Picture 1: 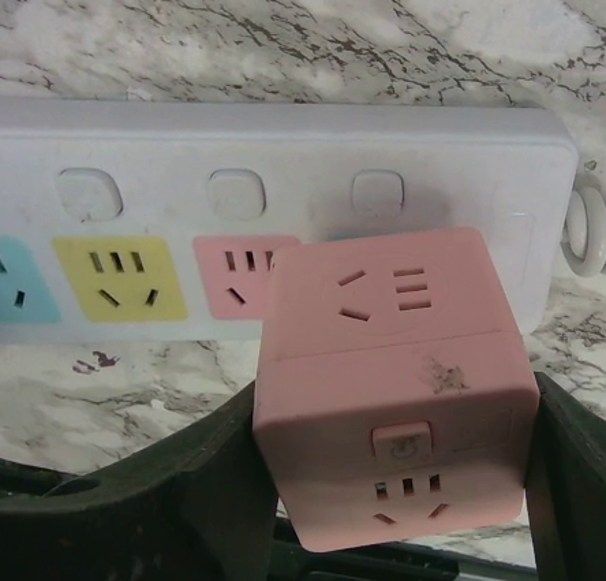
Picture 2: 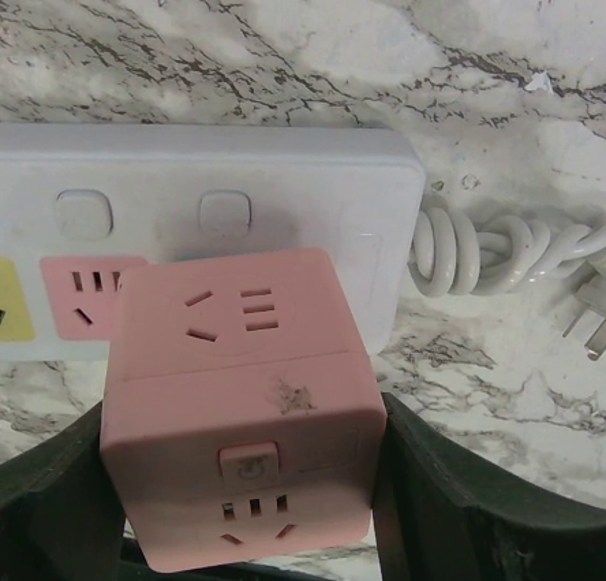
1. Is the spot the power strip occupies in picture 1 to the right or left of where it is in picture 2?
Right
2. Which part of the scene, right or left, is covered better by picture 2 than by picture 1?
Right
